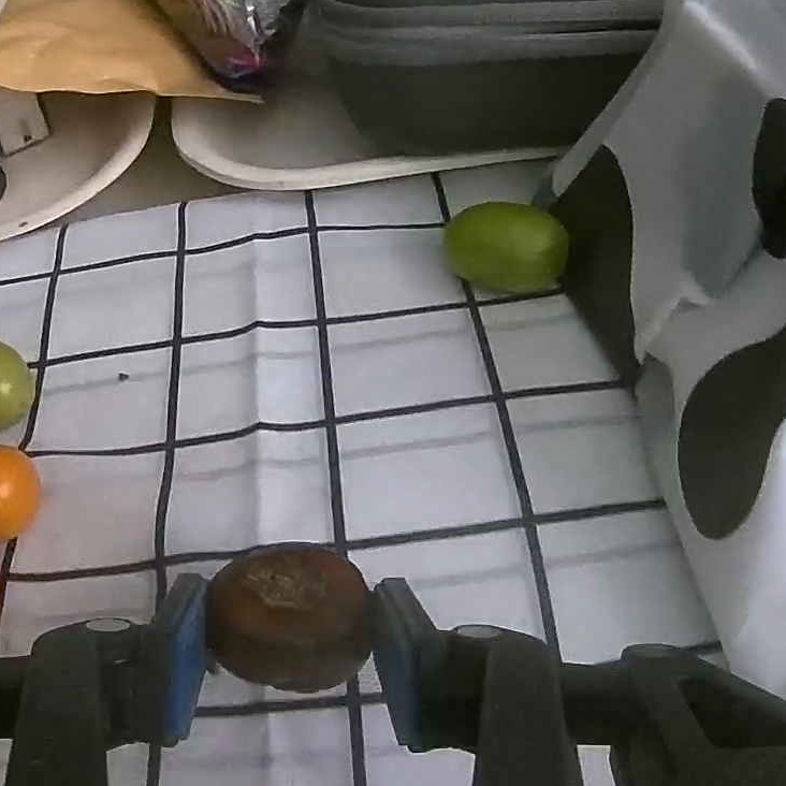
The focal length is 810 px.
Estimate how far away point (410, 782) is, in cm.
16.0
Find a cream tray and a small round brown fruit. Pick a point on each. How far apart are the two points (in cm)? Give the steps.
Cream tray: at (99, 171), depth ≈ 29.7 cm
Small round brown fruit: at (292, 627), depth ≈ 13.1 cm
Gap across the image ≈ 14.7 cm
Depth gap = 29.7 - 13.1 = 16.6 cm
Straight-line distance = √(gap across the image² + depth gap²) = √(14.7² + 16.6²) = 22.2 cm
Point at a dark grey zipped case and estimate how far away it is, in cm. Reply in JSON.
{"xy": [518, 20], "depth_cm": 21.8}
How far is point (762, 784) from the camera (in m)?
0.056
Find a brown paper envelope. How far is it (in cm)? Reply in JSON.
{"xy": [2, 42], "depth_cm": 27.2}
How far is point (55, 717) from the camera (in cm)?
7.3
